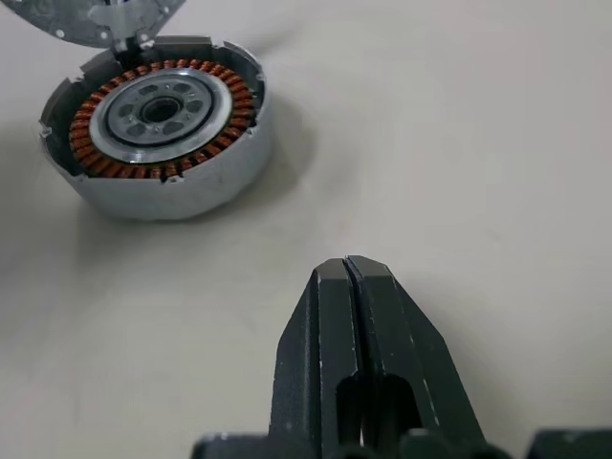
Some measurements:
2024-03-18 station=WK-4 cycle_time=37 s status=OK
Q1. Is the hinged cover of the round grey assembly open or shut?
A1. Open.

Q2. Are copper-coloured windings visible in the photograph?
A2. Yes, they are visible.

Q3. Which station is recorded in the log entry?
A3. Station WK-4.

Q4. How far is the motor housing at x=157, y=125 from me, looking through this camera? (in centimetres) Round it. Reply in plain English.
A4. The picture puts the motor housing at x=157, y=125 at a depth of 16 cm.

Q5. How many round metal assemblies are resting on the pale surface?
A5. There is one round metal assembly on the surface.

